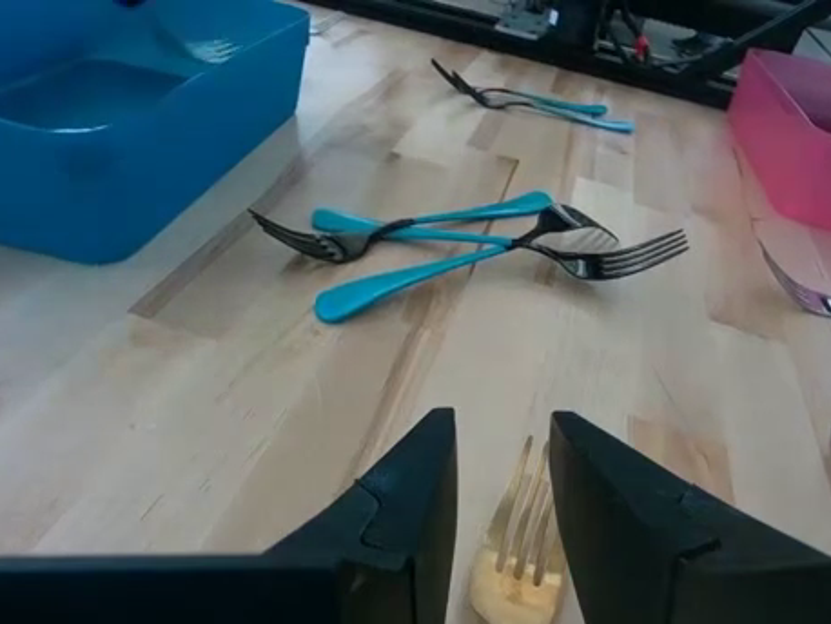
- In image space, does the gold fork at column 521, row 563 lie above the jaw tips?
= No.
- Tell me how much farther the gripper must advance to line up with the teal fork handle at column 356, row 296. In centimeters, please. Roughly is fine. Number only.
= 17
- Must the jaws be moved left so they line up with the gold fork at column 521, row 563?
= No.
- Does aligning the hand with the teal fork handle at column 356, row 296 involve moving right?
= No.
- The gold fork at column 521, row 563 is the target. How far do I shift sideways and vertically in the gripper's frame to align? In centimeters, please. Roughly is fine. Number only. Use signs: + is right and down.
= 1, 8
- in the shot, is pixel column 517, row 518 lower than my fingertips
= Yes.
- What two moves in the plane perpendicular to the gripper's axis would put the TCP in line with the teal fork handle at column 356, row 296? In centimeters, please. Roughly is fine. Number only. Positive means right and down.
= -6, 2
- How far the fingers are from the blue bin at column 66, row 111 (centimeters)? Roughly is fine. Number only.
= 41
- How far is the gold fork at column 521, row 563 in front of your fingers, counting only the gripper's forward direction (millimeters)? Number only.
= 58
